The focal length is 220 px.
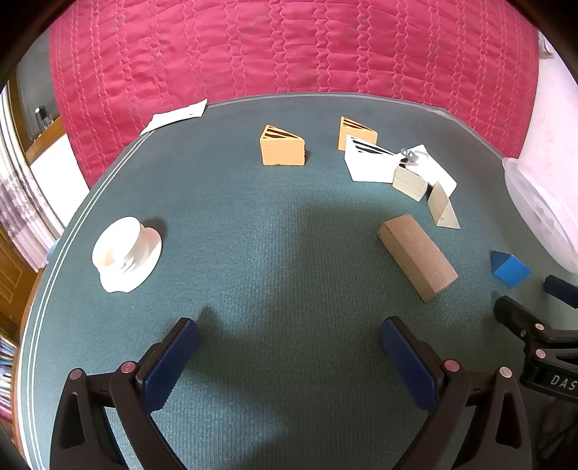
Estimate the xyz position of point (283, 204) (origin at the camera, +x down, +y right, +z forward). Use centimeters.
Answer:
(-3.9, -0.5, 17.1)

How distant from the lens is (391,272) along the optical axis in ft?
0.426

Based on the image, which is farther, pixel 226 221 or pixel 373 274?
pixel 226 221

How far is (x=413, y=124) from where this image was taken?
0.989ft

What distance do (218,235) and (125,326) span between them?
0.092m

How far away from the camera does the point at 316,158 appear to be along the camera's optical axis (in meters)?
0.213

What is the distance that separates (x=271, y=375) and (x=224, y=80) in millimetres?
570

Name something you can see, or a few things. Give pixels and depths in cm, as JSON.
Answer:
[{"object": "brown wooden block", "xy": [417, 257], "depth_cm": 12.0}, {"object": "white paper", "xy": [177, 116], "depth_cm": 36.3}, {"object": "white spool", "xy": [126, 250], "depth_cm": 12.0}]

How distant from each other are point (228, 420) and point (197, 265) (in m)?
0.097

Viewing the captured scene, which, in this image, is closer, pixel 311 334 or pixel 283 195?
pixel 311 334

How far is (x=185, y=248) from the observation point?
148mm

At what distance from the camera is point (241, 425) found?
0.267 feet

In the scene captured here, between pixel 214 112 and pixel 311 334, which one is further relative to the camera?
pixel 214 112

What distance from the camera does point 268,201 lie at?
0.173m

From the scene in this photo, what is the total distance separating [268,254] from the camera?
142 millimetres

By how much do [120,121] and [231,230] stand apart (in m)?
0.617

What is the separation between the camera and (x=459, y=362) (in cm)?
9.0

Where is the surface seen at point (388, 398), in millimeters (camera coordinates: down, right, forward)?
(71, 48, 86)
